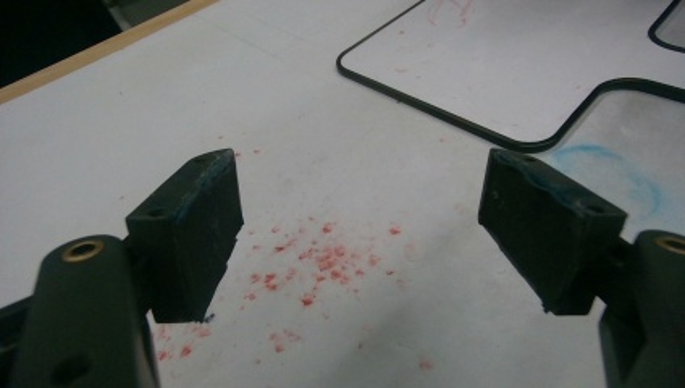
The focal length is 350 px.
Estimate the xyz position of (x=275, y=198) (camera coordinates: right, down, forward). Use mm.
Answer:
(-36, 2, 188)

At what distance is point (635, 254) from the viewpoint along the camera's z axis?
0.070m

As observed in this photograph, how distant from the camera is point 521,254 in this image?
0.094 meters

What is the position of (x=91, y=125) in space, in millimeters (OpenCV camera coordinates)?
(-189, -52, 262)

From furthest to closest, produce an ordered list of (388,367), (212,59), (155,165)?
(212,59), (155,165), (388,367)

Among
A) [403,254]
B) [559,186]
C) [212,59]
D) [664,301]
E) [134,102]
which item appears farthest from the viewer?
[212,59]

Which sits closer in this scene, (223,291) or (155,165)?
(223,291)

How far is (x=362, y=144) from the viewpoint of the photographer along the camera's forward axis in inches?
8.00

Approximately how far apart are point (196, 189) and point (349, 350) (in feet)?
0.290

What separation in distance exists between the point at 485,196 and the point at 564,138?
10.7cm

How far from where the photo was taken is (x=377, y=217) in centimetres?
17.0

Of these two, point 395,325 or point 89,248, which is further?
point 395,325

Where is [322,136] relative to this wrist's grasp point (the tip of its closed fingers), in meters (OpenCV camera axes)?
(-0.017, -0.030, 0.105)

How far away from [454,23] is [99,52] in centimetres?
37.9

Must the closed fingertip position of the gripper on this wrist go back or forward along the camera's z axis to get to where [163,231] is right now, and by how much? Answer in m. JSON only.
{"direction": "back", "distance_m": 0.037}

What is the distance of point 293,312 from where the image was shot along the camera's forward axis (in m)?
0.147

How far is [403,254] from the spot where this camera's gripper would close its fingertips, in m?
0.062

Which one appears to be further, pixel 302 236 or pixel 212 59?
pixel 212 59

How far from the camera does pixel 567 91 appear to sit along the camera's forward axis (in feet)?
0.654

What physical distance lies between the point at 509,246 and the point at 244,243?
12.1 cm

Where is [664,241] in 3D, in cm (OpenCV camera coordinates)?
(6.6, 1.0, 7.1)

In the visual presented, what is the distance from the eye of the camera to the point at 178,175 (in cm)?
9.1

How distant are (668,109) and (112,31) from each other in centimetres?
174.5

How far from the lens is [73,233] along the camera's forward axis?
19.5 cm

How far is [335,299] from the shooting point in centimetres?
14.8

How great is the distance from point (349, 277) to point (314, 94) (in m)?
0.139

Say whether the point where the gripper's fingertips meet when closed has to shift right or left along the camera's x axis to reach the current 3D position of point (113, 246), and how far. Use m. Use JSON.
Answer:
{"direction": "left", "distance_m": 0.051}
